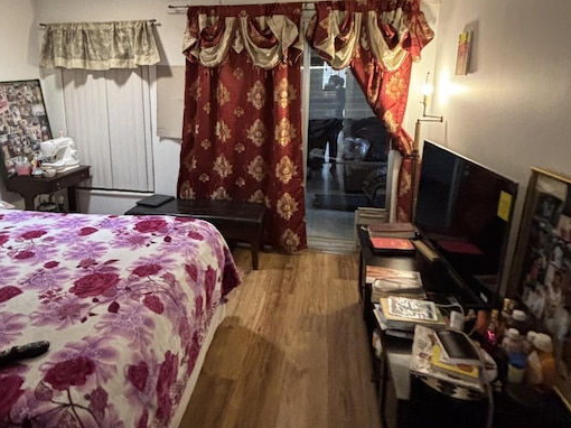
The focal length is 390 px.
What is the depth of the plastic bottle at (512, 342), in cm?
125.7
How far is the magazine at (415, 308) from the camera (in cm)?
164.5
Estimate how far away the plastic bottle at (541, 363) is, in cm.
120.6
